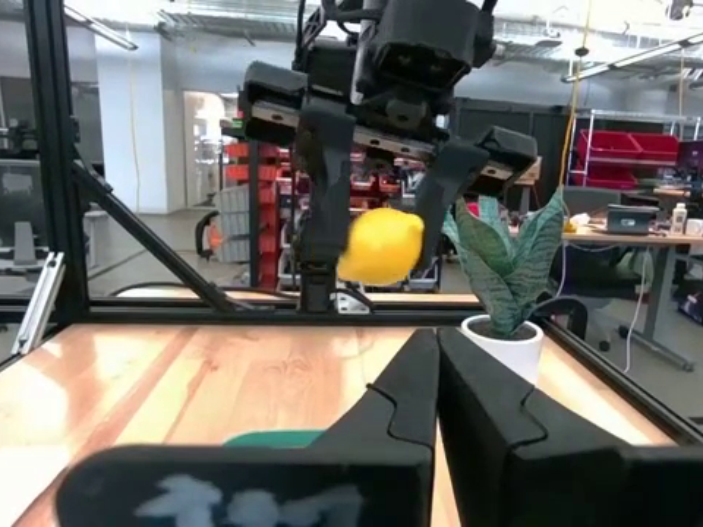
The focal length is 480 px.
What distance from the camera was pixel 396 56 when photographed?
25.6 centimetres

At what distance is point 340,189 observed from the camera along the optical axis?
270mm

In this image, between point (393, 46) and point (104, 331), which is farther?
point (104, 331)

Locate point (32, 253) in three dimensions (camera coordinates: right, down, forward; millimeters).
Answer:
(-1836, -55, 2871)

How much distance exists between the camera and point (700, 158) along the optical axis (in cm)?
392.6

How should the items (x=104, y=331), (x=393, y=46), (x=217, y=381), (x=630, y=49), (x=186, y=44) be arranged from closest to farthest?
(x=393, y=46), (x=217, y=381), (x=104, y=331), (x=630, y=49), (x=186, y=44)

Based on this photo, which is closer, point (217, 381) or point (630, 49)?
point (217, 381)

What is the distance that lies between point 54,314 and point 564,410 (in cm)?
80.0

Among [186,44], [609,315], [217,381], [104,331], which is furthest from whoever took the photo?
[186,44]

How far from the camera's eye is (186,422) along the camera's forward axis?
1.555 feet

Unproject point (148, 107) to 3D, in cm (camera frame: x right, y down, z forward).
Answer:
(-215.6, -167.0, 523.2)

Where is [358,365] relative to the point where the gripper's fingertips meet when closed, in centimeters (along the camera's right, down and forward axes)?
(-0.9, 11.2, 50.4)

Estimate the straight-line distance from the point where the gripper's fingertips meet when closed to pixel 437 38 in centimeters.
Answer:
19.3

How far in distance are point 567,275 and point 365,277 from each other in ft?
9.186

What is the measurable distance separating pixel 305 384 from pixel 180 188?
5339 millimetres

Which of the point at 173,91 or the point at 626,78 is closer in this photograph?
the point at 626,78

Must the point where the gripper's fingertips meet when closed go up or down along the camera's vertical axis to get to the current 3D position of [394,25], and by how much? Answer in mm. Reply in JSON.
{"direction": "up", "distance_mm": 142}

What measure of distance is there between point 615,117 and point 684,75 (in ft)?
2.645

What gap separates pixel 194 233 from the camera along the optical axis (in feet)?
15.911

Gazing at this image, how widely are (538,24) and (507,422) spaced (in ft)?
17.627

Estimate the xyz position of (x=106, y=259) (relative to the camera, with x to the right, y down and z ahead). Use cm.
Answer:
(-189.4, -2.9, 381.8)

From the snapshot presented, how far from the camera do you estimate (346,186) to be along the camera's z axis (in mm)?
271

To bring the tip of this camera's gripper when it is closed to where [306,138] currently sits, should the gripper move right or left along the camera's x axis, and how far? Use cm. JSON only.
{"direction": "left", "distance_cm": 4.4}

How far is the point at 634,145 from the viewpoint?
166.91 inches

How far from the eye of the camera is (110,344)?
0.657 m

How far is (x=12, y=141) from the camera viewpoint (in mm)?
3691

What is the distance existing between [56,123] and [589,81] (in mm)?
5314
